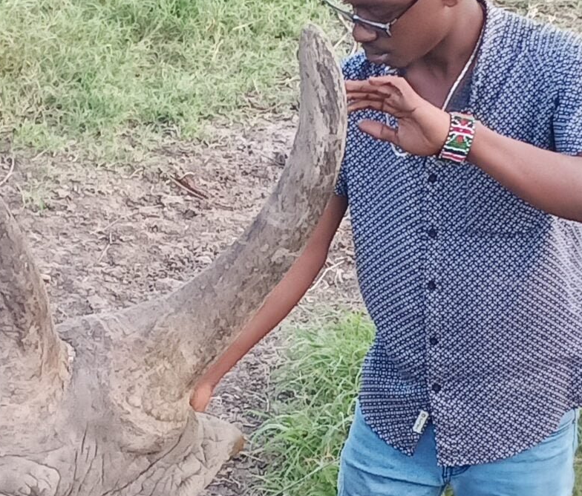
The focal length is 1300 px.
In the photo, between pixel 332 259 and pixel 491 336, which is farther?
pixel 332 259

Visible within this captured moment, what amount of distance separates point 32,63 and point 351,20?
3.70 meters

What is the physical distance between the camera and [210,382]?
218 centimetres

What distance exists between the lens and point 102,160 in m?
5.22

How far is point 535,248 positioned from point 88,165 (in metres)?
3.17

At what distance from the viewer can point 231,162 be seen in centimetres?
525

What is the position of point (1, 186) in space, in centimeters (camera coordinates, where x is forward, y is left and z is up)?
(502, 113, 24)

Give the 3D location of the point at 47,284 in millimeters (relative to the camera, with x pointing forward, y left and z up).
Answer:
(4525, 850, -127)

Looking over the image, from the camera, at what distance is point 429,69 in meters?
2.25

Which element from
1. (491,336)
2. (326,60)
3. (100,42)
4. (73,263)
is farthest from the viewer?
(100,42)

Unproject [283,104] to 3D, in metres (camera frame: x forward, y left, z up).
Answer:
(5.63, 0.03, 0.62)

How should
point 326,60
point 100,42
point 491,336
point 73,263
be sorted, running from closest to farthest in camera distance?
1. point 326,60
2. point 491,336
3. point 73,263
4. point 100,42

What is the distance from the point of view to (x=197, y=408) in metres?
2.15

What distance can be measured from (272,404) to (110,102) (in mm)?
1943

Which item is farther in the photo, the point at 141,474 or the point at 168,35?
the point at 168,35

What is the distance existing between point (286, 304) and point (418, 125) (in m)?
0.61

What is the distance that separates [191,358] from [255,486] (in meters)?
1.85

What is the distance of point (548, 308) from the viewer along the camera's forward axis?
232 centimetres

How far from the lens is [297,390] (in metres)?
3.98

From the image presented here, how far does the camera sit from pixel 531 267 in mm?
2299

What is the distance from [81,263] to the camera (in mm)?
4680

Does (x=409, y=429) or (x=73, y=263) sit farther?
(x=73, y=263)

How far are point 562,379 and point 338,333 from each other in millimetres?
1775
